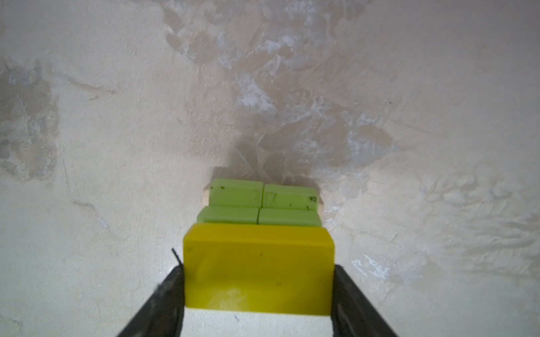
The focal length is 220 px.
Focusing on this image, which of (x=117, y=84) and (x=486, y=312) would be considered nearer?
(x=117, y=84)

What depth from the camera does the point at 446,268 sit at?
0.523 feet

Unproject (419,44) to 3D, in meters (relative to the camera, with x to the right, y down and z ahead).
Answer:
(0.088, -0.069, 0.135)

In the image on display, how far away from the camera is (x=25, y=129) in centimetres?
14.9

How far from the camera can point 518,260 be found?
0.157 m

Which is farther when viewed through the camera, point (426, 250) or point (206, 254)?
point (426, 250)

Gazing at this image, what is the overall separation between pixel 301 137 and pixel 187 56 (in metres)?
0.088

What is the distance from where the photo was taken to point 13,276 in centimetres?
17.1

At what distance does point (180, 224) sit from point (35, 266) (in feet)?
0.409

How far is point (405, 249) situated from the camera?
0.518 ft

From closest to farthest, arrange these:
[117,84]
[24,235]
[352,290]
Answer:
1. [352,290]
2. [117,84]
3. [24,235]

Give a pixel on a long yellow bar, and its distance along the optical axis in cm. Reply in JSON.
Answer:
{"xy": [258, 268], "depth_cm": 9.2}

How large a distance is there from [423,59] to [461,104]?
0.113 feet

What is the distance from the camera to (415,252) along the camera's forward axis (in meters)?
0.158

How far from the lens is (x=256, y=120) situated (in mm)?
144

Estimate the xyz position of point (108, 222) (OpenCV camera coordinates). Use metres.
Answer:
(-0.119, 0.037, 0.160)

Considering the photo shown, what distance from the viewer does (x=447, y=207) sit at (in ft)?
0.499

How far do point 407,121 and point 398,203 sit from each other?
0.049 m
